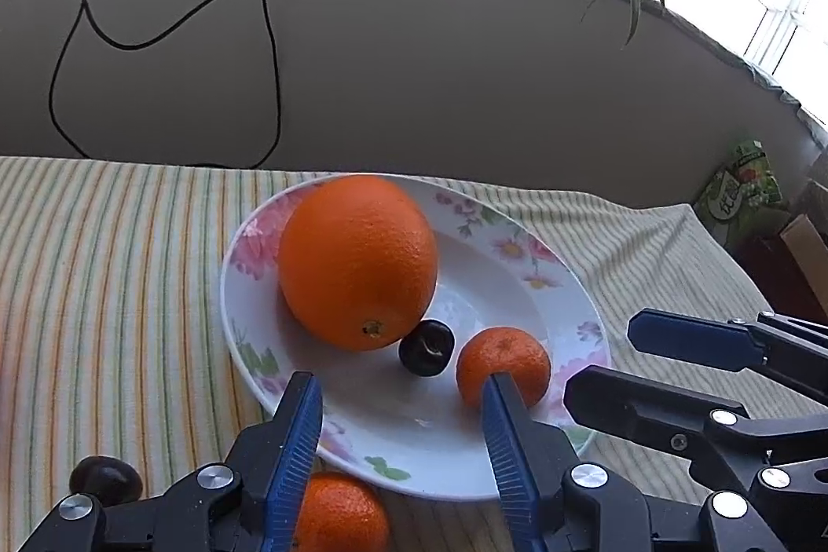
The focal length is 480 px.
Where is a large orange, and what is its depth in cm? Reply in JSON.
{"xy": [357, 261], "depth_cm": 16.9}
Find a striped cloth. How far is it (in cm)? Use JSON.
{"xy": [95, 261], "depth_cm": 19.9}
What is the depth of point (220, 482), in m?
0.075
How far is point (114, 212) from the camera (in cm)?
22.6
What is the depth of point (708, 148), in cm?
69.8
